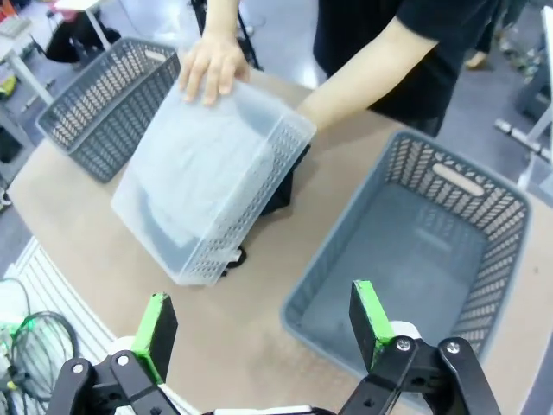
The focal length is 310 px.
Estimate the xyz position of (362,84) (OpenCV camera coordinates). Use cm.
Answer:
(12.3, -18.7, 41.4)

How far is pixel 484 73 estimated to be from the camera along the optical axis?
177.8 cm

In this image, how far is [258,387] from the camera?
1.283 ft

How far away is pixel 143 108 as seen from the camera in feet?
1.801

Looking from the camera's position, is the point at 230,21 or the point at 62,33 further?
the point at 62,33

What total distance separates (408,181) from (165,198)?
1.212 ft

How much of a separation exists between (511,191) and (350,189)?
254 mm

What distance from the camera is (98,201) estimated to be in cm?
55.9

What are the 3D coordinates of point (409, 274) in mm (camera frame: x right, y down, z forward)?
(195, 87, 427)

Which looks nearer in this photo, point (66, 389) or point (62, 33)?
point (66, 389)

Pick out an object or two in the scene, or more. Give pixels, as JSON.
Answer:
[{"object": "black garment", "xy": [287, 183]}]

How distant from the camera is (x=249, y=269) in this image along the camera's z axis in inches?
18.34

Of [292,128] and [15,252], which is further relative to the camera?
[15,252]

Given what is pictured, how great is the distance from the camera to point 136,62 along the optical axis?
675mm

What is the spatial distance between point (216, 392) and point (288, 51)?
2155 millimetres

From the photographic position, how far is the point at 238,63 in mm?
400

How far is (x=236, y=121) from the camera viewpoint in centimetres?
38.2

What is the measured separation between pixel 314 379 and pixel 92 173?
1.732ft
